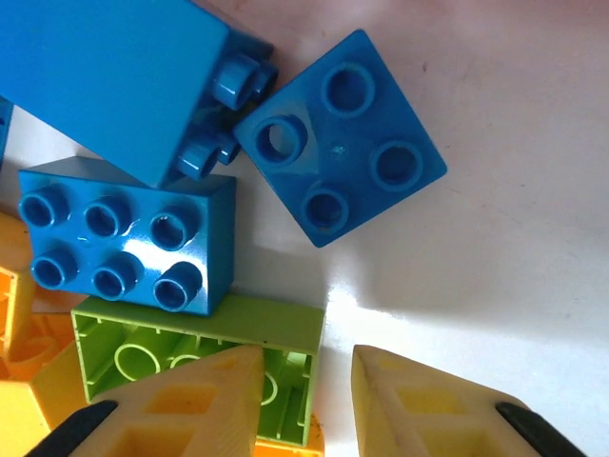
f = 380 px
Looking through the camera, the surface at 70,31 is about 6.3 cm away.
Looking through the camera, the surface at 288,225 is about 10.2 cm away.
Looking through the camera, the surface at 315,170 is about 7.5 cm away.
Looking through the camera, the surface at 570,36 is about 7.7 cm away.
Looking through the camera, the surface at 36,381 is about 9.7 cm away.
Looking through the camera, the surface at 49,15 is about 6.3 cm away.
